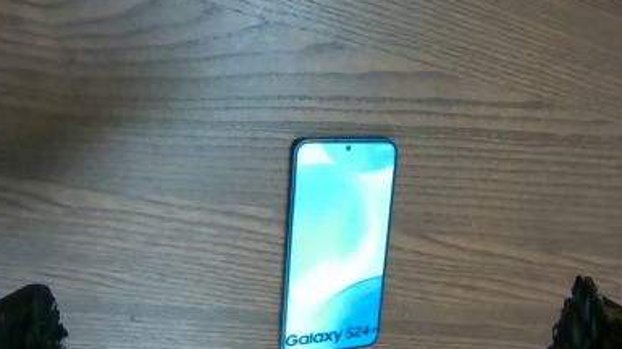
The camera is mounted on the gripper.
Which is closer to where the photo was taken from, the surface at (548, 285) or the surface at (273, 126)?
surface at (273, 126)

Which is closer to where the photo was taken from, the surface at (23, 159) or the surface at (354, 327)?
surface at (23, 159)

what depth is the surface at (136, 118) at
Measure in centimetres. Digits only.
31.2

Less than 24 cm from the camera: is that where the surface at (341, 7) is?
No

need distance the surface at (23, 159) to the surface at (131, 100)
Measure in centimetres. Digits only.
6.8

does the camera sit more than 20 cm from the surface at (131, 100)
Yes

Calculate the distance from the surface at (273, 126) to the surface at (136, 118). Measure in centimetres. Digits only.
8.5

